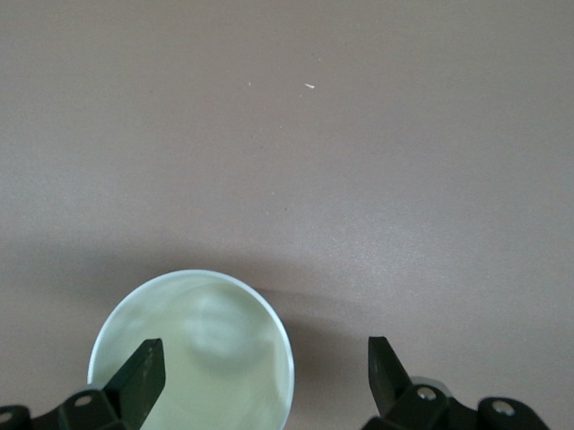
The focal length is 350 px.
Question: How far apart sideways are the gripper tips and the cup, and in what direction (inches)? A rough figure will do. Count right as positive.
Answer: -1

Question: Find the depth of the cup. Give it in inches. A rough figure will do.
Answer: 8

